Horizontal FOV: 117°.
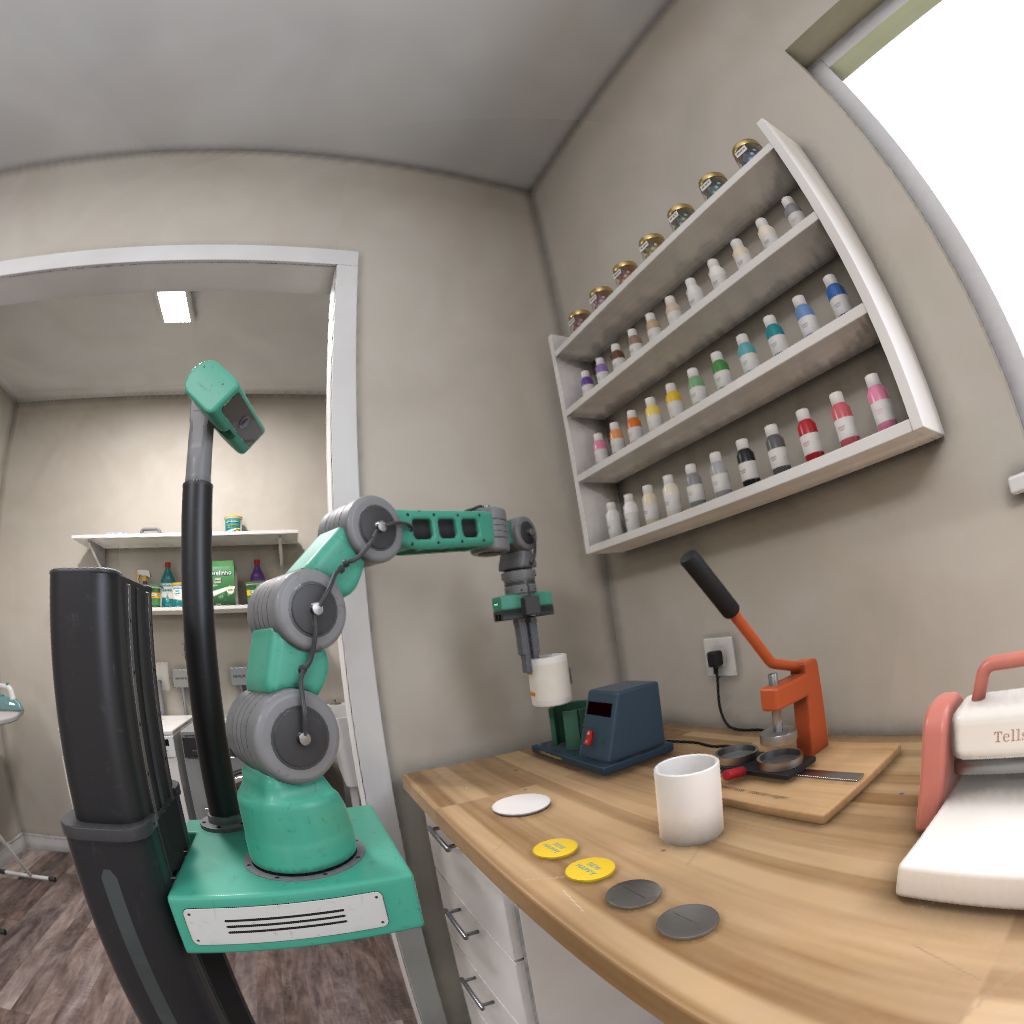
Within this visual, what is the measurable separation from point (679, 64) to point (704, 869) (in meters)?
1.640

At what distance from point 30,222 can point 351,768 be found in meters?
2.449

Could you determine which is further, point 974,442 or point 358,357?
point 358,357

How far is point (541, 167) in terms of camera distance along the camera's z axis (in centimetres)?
153.1

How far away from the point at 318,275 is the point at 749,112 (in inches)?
46.76

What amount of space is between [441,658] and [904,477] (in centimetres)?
98.2

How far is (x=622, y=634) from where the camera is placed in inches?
50.10

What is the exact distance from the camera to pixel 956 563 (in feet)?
1.718

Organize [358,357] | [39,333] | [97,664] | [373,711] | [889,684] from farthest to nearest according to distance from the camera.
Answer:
[39,333]
[358,357]
[373,711]
[889,684]
[97,664]

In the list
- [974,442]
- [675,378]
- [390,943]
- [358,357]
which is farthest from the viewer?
[390,943]

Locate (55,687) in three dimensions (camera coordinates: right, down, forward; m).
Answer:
(-0.490, 0.188, 0.355)

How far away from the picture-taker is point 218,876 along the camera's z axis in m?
0.404

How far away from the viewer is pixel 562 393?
50.92 inches

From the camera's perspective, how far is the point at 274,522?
2.669 meters

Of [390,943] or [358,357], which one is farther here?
[390,943]

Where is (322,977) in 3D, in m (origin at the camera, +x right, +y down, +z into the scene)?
(-0.641, 1.575, 1.085)

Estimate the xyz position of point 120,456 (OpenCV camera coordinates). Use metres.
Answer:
(-2.324, -0.329, 2.330)

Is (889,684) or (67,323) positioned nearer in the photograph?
(889,684)

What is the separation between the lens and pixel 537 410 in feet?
4.530

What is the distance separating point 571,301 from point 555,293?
0.113 metres

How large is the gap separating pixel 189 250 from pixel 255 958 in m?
2.343

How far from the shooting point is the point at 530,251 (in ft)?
5.102

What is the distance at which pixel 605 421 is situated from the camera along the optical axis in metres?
1.324
